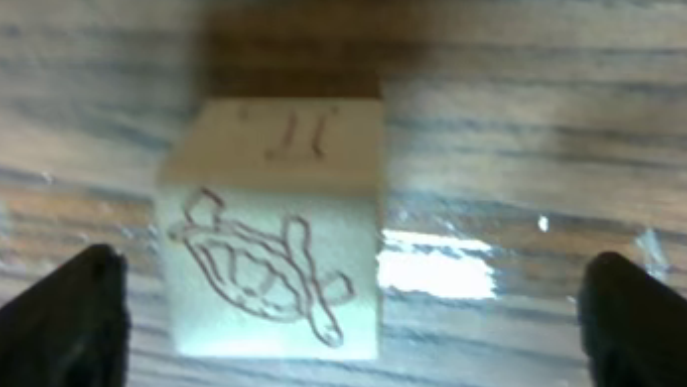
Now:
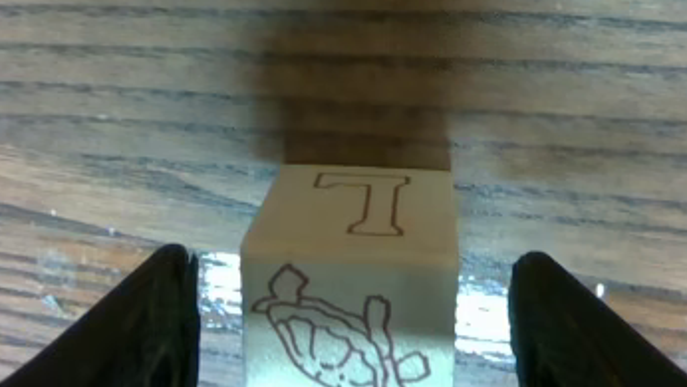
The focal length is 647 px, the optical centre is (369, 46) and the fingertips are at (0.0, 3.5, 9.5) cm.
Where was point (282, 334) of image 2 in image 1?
[202, 261]
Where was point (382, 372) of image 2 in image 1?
[305, 295]
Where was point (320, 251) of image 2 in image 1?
[237, 175]
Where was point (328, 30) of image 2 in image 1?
out of view
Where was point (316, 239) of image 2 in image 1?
[234, 164]
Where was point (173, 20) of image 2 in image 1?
out of view
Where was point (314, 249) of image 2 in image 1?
[231, 174]
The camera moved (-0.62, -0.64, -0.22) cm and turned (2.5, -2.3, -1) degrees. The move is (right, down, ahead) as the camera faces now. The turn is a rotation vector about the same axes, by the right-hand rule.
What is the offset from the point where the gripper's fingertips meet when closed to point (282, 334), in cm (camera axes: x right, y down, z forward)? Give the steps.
In image 1: (202, 261)
Lens distortion: small
With the camera's turn undone = (202, 261) rotated by (-2.5, 2.3, 1) degrees = (223, 288)
Parallax in x = 223 - 282 = -59 px
Pixels from centre = 223 - 369 = -146 px
Depth = (focal length * move right - pixels from centre * move ahead) / parallax = (647 * (-0.62) - (-146) * (-0.22)) / (-59) = (-401.14 - 32.12) / (-59) = -433.26 / (-59) = 7.3 cm
Right of the camera = (x - centre x) * depth / focal length = (282 - 369) * 7.3 / 647 = -1.0 cm
Down from the camera = (y - centre y) * depth / focal length = (334 - 46) * 7.3 / 647 = 3.2 cm
From the fingertips = (right, down, depth) - fingertips = (-1.0, 3.2, 7.3) - (0.0, 3.5, 9.5) = (-1.0, -0.3, -2.2) cm
Between the fingers? maybe
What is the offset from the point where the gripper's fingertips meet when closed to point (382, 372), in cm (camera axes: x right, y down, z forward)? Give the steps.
In image 1: (305, 295)
Lens distortion: small
With the camera's turn undone = (305, 295) rotated by (-2.5, 2.3, 1) degrees = (326, 326)
Parallax in x = 326 - 382 = -56 px
Pixels from centre = 326 - 369 = -43 px
Depth = (focal length * move right - pixels from centre * move ahead) / parallax = (647 * (-0.62) - (-43) * (-0.22)) / (-56) = (-401.14 - 9.46) / (-56) = -410.6 / (-56) = 7.3 cm
Right of the camera = (x - centre x) * depth / focal length = (382 - 369) * 7.3 / 647 = 0.1 cm
Down from the camera = (y - centre y) * depth / focal length = (372 - 46) * 7.3 / 647 = 3.7 cm
From the fingertips = (right, down, depth) - fingertips = (0.1, 3.7, 7.3) - (0.0, 3.5, 9.5) = (0.1, 0.2, -2.2) cm
Between the fingers? yes
